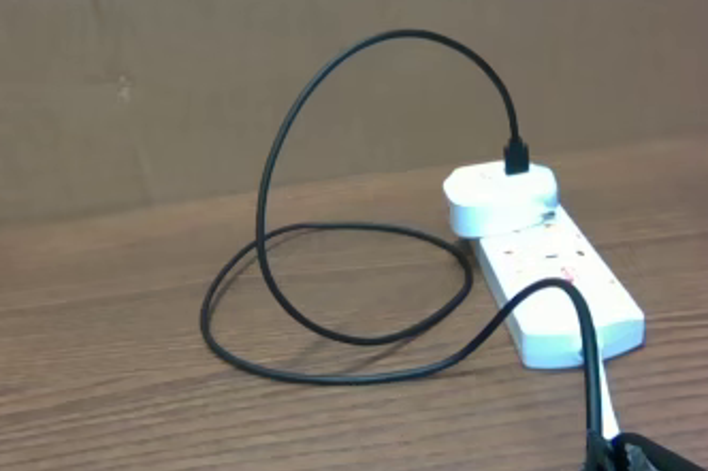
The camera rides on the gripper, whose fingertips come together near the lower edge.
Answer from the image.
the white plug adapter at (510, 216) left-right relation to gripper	right
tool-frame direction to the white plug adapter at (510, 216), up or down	down
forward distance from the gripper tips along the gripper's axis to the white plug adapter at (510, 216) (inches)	12.9
